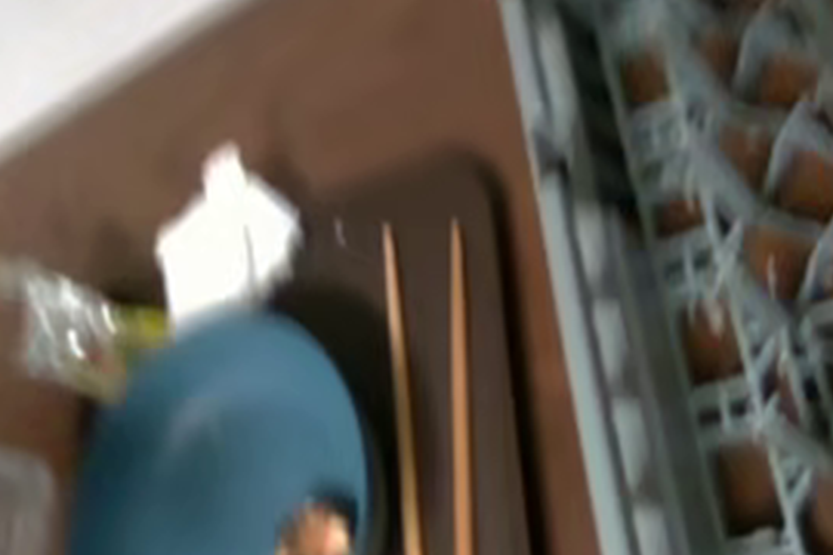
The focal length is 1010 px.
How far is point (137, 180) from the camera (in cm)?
68.6
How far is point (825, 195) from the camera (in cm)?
41.0
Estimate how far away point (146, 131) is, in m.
0.700
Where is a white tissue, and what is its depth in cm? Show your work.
Location: (226, 245)
Endpoints: (181, 213), (257, 294)
Size in the image = sqrt((257 - 181)^2 + (294 - 213)^2) = 111 px
True size ≈ 6.7 cm
Distance = focal length * true size / size in the image = 1010 * 6.7 / 111 = 61.0 cm
